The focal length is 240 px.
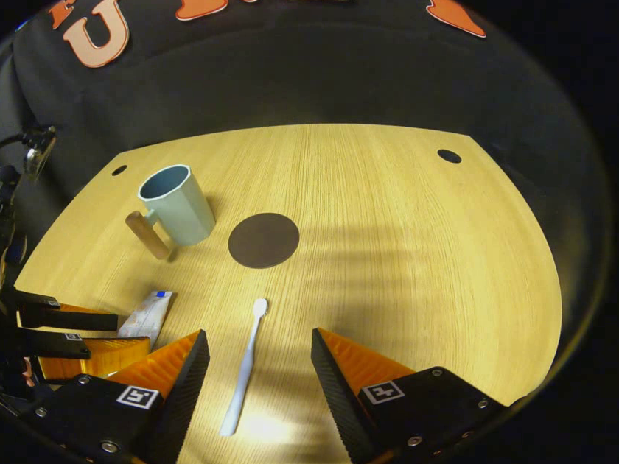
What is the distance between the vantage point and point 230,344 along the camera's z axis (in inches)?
7.37

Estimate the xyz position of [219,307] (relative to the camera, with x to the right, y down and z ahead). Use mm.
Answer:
(-88, 87, 213)

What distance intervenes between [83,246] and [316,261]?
401 millimetres

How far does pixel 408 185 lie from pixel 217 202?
0.943ft

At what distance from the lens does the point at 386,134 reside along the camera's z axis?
45.2 centimetres

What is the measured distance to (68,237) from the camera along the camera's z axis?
29.1 cm

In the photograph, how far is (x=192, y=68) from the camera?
36.8cm

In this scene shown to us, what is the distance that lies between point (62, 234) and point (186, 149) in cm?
38.0

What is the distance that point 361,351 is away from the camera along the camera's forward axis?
0.11 meters

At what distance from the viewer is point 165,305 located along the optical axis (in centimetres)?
20.0

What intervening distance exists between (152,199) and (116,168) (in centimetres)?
48.3

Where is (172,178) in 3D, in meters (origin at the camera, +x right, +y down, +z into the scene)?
(-0.169, -0.079, 0.255)

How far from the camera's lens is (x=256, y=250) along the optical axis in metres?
0.26

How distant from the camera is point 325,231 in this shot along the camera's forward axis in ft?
0.91

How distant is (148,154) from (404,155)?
61.8 cm

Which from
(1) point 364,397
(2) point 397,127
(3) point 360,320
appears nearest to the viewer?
(1) point 364,397

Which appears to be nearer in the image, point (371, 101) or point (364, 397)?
point (364, 397)

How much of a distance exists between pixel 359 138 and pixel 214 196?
1.024 ft

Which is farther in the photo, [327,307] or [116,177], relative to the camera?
[116,177]

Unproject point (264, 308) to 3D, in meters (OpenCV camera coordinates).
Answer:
(-0.040, 0.082, 0.207)

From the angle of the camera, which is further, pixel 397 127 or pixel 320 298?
pixel 397 127

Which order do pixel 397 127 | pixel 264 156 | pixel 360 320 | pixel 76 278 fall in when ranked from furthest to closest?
pixel 397 127 → pixel 264 156 → pixel 76 278 → pixel 360 320

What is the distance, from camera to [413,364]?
0.17 metres
